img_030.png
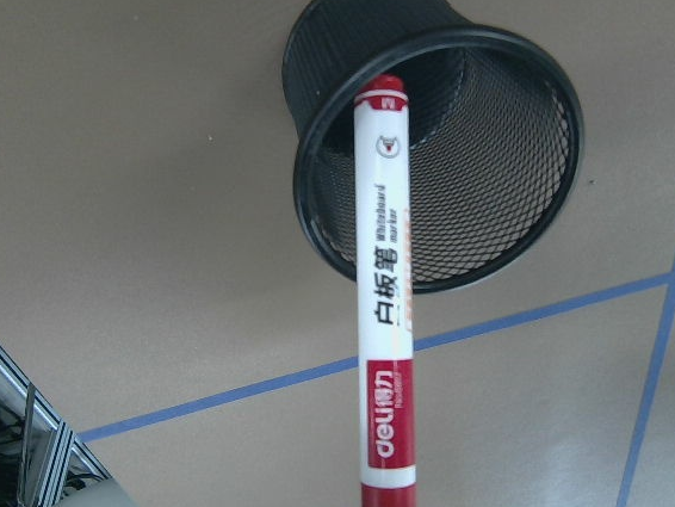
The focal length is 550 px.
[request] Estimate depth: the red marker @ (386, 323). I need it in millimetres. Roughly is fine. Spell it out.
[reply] One hundred forty-three millimetres
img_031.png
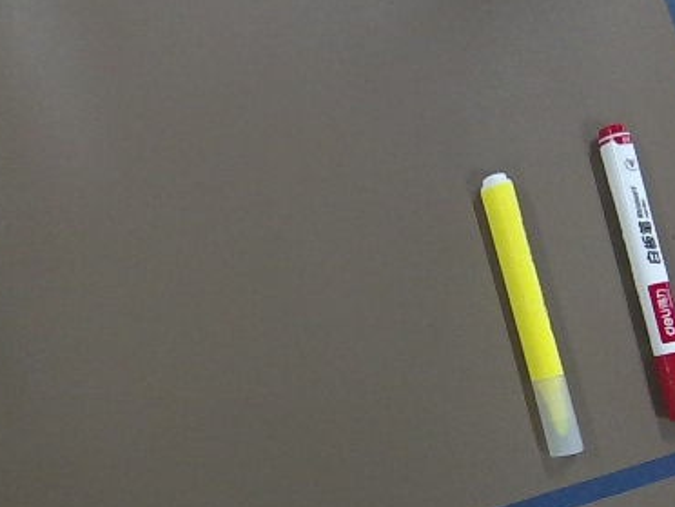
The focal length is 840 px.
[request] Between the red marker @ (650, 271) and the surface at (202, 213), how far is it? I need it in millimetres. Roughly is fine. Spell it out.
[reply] Two hundred eleven millimetres
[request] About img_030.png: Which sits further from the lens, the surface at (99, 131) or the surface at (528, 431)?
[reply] The surface at (528, 431)
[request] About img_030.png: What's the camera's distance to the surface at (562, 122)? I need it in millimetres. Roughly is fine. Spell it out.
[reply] One hundred seventy-seven millimetres
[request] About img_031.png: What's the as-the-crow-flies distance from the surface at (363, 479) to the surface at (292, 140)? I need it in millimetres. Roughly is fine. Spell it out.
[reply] One hundred fifty-nine millimetres
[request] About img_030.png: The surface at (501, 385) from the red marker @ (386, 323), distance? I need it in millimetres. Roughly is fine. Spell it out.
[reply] Three hundred one millimetres
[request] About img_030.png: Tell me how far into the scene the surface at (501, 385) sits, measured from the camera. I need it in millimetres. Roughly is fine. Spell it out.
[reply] Four hundred twelve millimetres
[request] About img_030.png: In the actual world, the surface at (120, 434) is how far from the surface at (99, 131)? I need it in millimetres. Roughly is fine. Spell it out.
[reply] Two hundred twenty-two millimetres
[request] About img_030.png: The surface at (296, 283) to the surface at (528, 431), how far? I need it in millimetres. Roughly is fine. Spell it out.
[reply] Two hundred fifty-six millimetres
